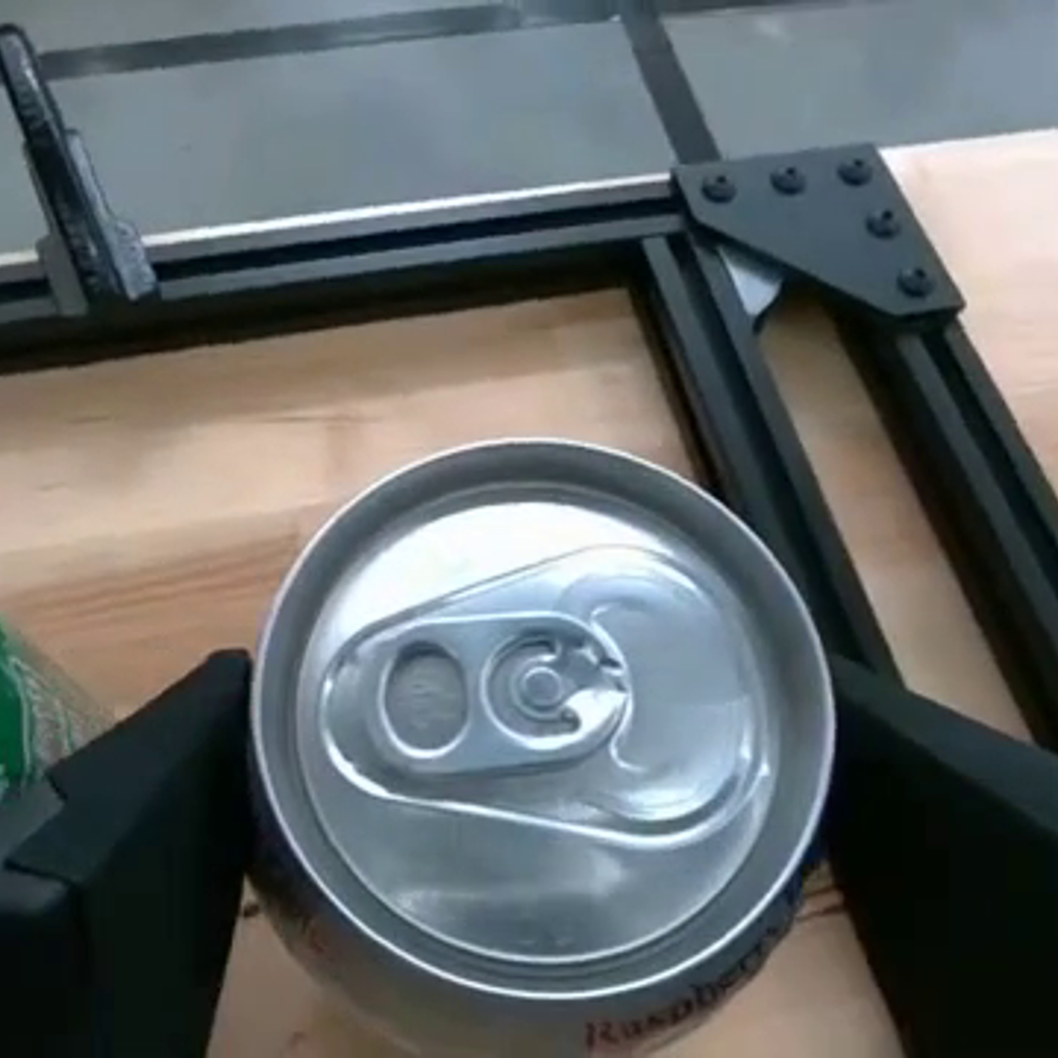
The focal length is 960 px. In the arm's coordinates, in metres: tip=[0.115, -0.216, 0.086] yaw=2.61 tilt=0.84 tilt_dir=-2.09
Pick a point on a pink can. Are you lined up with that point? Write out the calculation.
Pink can: at (530, 706)
Spot straight below the gripper: (554, 690)
Offset right in the image: about -0.003 m
Offset up in the image: about -0.008 m
Image right, in the arm's axes = (cos(yaw), sin(yaw)) = (cos(2.61), sin(2.61)) = (-0.862, 0.507)
Image up, in the arm's axes = (-sin(yaw), cos(yaw)) = (-0.507, -0.862)
Move = offset right * image right + offset up * image up = -0.003 * (-0.862, 0.507) + (-0.008) * (-0.507, -0.862) = (0.007, 0.005) m
New position = tip + move = (0.115, -0.216) + (0.007, 0.005) = (0.122, -0.211) m
Length of the move = sqrt(0.007^2 + 0.005^2) = 0.009 m
Lined up (within 0.02 m)? 0.009 < 0.02, so yes
